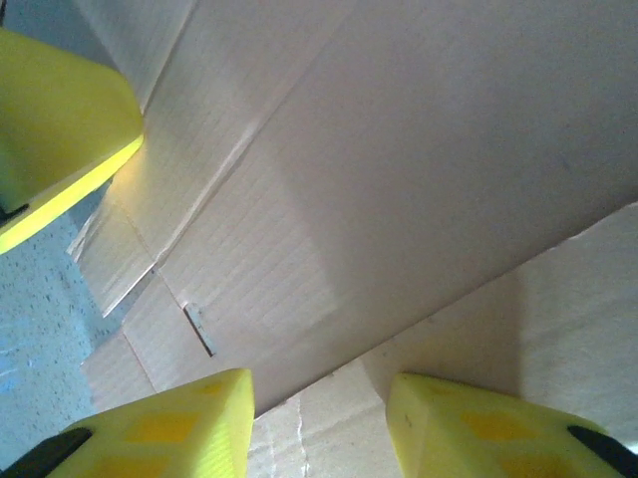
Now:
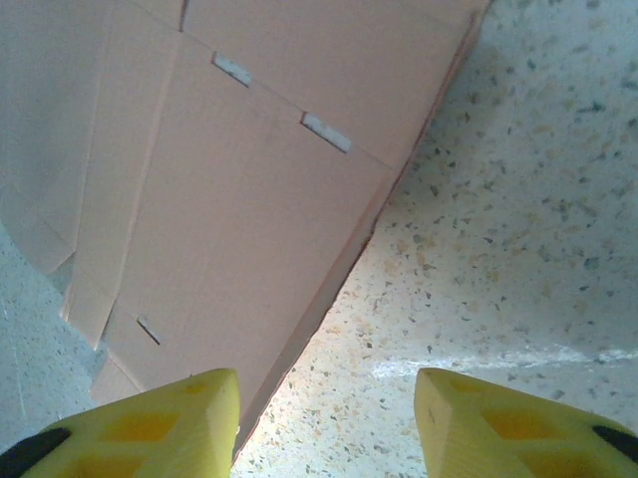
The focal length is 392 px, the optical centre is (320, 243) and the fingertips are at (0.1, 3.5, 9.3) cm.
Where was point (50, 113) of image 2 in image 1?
out of view
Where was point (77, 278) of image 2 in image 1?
[107, 210]
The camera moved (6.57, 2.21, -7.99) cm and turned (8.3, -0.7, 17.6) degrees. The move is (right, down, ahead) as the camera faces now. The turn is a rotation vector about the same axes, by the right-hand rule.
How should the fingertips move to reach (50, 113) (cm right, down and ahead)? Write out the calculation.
Match in image 1: out of view, so can't triangulate
Estimated depth ≈ 20.9 cm
Right of the camera ≈ -14.6 cm
Down from the camera ≈ -7.0 cm
From the fingertips = (right, down, depth) - fingertips = (-14.6, -7.0, 20.9) - (0.1, 3.5, 9.3) = (-14.7, -10.5, 11.6) cm
Between the fingers? no
